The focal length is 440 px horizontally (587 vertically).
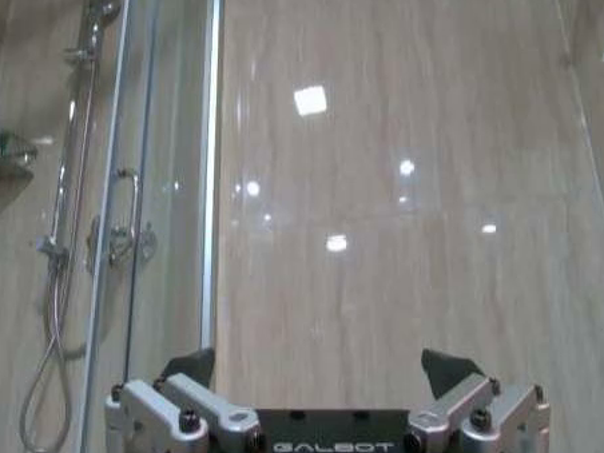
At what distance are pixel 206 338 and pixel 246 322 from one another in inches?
4.57

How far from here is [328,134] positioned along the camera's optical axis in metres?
1.359

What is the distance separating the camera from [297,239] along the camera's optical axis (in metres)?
1.287

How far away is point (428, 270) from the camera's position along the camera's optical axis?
1.215m

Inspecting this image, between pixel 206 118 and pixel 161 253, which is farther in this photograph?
pixel 206 118

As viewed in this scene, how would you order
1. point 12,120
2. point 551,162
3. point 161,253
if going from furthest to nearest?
point 12,120
point 551,162
point 161,253

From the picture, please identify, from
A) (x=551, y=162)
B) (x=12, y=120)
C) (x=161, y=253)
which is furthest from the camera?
(x=12, y=120)

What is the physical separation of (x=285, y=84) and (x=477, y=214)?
0.666 meters

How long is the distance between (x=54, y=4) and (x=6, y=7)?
7.74 inches

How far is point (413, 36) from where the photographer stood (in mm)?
1403

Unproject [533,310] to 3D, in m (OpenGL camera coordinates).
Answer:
(0.608, -0.166, -1.148)

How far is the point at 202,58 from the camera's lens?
140.4 centimetres

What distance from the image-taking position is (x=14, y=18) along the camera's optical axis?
1682mm

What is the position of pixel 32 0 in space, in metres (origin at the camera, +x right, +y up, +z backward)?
(-1.068, 0.671, -1.688)

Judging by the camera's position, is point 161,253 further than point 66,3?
No

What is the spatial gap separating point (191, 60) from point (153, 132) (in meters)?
0.367

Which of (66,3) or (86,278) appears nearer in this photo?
(86,278)

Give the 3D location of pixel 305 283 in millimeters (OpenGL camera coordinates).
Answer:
(7, -124, -1250)

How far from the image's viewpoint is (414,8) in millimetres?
1430

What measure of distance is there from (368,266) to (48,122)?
1.182 m

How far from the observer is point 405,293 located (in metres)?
1.206

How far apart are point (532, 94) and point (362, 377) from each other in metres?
0.807

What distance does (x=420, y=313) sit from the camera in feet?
3.890
